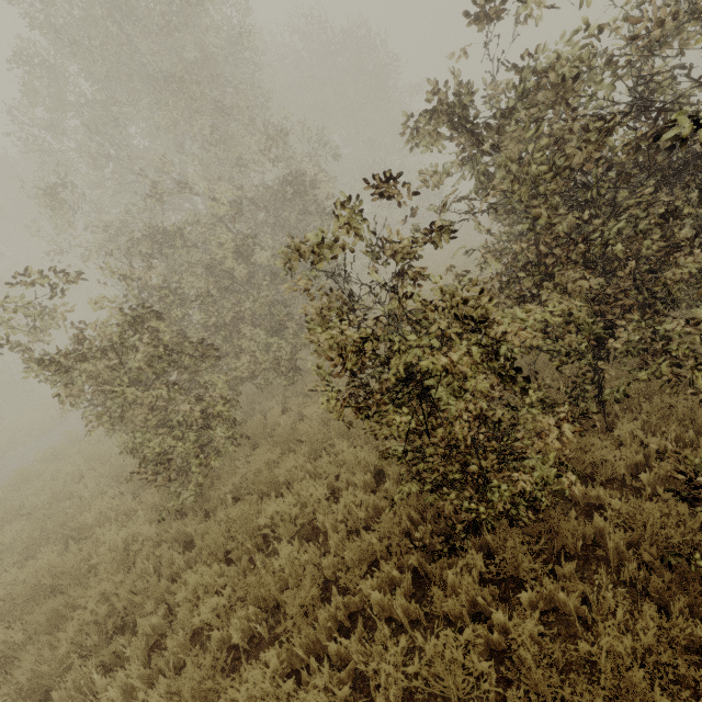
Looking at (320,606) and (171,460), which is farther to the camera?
(171,460)

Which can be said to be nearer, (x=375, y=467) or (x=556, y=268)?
(x=556, y=268)

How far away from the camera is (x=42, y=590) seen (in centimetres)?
567

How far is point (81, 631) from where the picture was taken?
4.53 m

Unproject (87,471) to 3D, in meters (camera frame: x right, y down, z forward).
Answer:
(-6.65, 3.03, 8.84)

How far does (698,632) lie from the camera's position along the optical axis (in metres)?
2.78

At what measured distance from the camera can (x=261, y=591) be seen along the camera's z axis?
14.0 ft

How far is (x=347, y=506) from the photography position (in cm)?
496

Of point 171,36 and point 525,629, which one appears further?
point 171,36

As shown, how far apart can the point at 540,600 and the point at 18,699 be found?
19.3 feet

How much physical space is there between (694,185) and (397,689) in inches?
233

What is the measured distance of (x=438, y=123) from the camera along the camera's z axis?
4043 mm

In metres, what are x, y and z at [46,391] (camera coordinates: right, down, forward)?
(-17.95, 2.36, 20.70)

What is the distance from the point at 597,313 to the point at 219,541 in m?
5.66

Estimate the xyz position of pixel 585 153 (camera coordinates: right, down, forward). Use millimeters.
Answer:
(2148, -1816, 3219)

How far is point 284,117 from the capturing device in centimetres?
1157

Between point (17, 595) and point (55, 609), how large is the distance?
43.6 inches

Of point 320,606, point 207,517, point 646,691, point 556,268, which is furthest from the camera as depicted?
point 207,517

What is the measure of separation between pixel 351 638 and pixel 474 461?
7.39 ft

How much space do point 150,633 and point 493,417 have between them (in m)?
4.80

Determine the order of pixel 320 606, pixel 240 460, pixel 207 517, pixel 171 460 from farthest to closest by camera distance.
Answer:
pixel 240 460
pixel 207 517
pixel 171 460
pixel 320 606

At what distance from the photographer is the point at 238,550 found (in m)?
5.25

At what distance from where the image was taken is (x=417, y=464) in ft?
11.7
